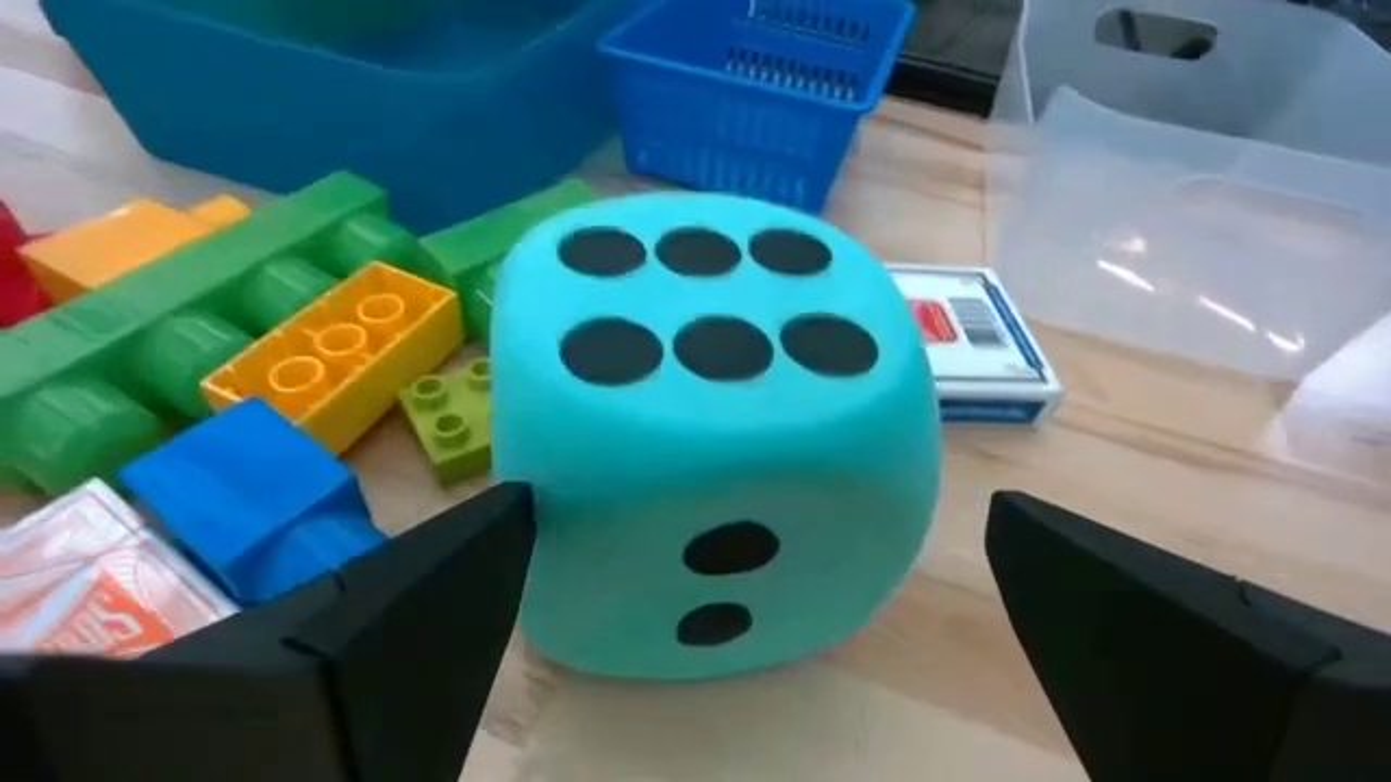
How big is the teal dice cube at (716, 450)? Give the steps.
Actual size ≈ 10.1 cm
Endpoints: (712, 195), (721, 675)
Size in the image = √((721 - 712)² + (675 - 195)²) = 480 px
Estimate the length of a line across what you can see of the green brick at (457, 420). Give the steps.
Actual size ≈ 3.0 cm
Endpoints: (442, 375), (476, 473)
Size in the image = √((476 - 442)² + (473 - 375)²) = 104 px
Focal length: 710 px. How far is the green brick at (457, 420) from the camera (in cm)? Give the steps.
Depth = focal length × actual size / size in the image = 710 × 3.0 / 104 = 20.5 cm
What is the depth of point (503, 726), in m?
0.15
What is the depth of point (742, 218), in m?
0.14
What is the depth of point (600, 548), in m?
0.11
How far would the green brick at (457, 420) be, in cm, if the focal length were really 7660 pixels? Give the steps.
Depth = focal length × actual size / size in the image = 7660 × 3.0 / 104 = 221.0 cm
